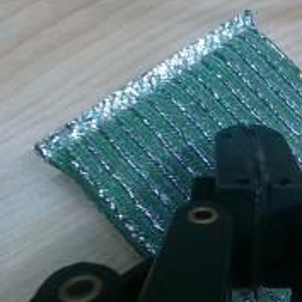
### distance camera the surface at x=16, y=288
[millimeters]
About 119 millimeters

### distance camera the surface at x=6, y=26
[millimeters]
About 155 millimeters

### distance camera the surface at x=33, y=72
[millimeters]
About 147 millimeters

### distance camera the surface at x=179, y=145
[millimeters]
About 127 millimeters

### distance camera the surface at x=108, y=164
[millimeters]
About 125 millimeters

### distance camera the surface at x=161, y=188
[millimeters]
About 122 millimeters

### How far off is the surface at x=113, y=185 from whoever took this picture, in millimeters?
About 123 millimeters

